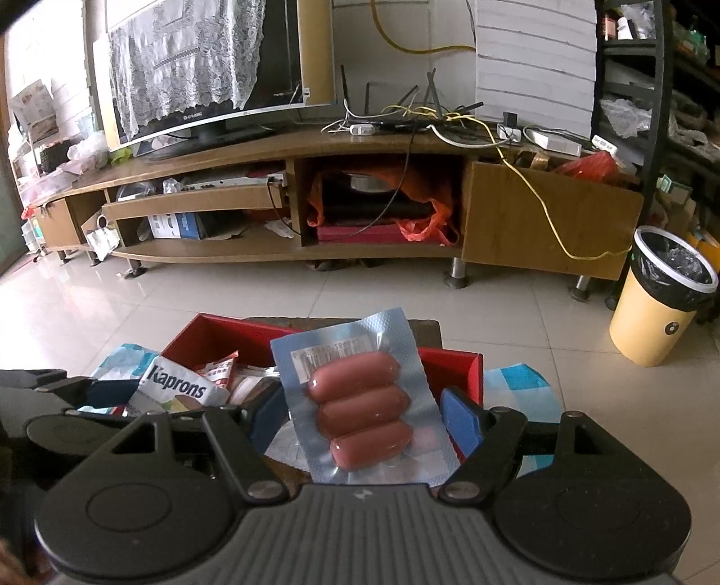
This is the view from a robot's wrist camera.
Which is closer to the camera if you compare the point at <257, 258> and the point at <168, 374>?
(A) the point at <168, 374> (B) the point at <257, 258>
=> (A) the point at <168, 374>
If you measured from the camera, would the point at <292, 72> or the point at <307, 386> be closer?
(A) the point at <307, 386> (B) the point at <292, 72>
=> (A) the point at <307, 386>
What is the direct line distance between the point at <257, 258> and the point at <292, 72>?
(A) 0.519m (B) 0.148m (C) 0.277m (D) 0.974m
=> (A) 0.519m
